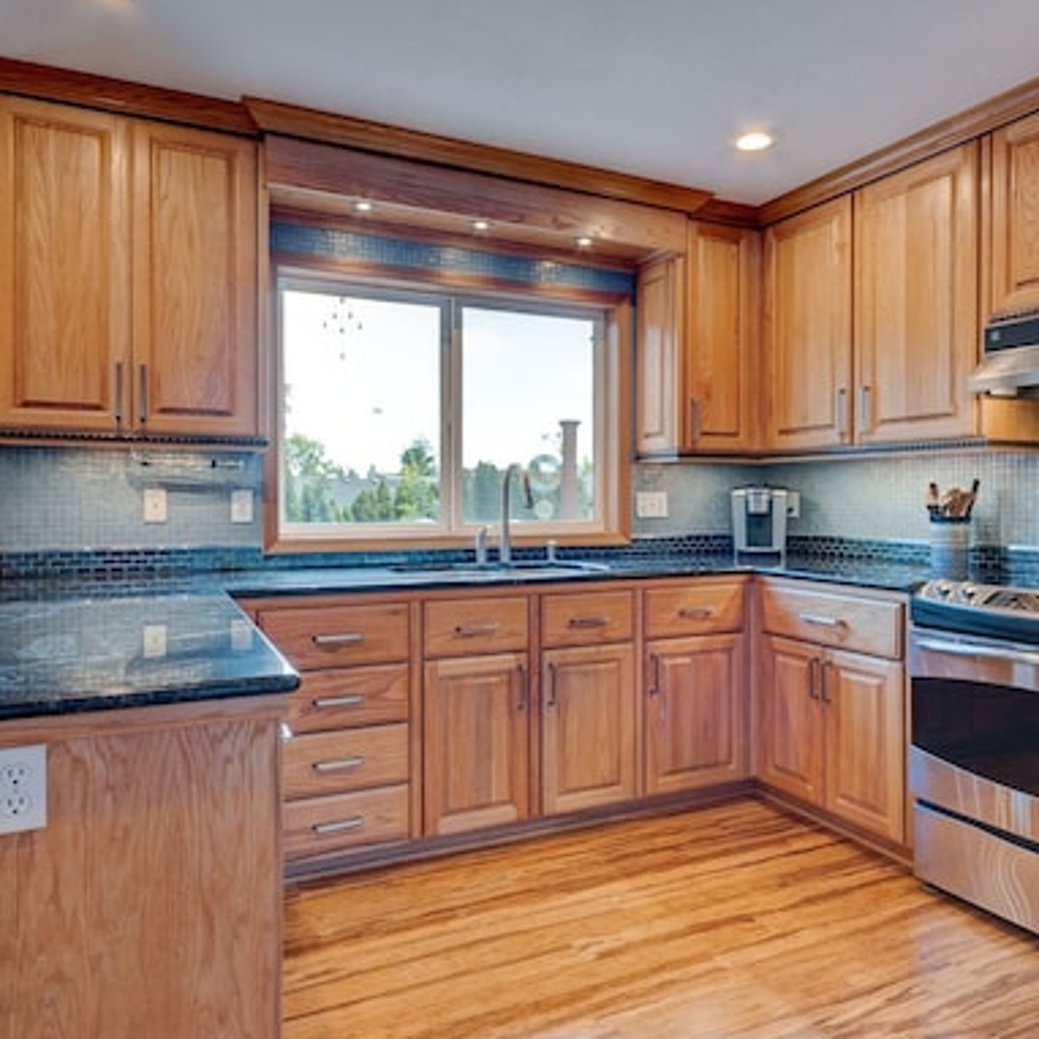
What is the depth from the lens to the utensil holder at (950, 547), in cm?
292.0
